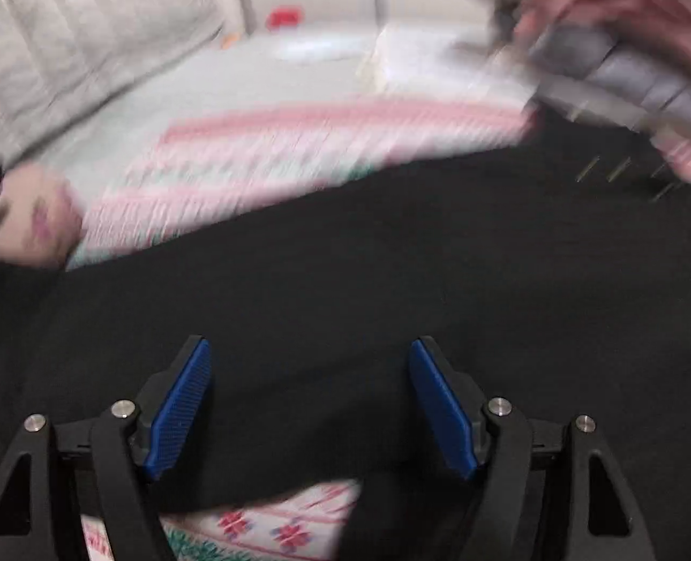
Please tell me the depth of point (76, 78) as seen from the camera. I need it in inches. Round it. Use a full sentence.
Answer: The distance from the camera to point (76, 78) is 18 inches.
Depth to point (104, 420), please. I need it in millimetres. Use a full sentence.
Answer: Relative to the camera, point (104, 420) sits at a depth of 59 millimetres.
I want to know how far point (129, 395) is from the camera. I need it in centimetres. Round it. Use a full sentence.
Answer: Seen from the camera, point (129, 395) lies at a depth of 12 centimetres.
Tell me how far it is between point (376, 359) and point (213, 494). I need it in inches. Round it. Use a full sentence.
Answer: The direct distance between point (376, 359) and point (213, 494) works out to 3 inches.
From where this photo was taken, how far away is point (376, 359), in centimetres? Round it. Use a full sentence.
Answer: In this image, the depth of point (376, 359) is roughly 13 centimetres.
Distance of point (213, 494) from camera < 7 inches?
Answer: yes
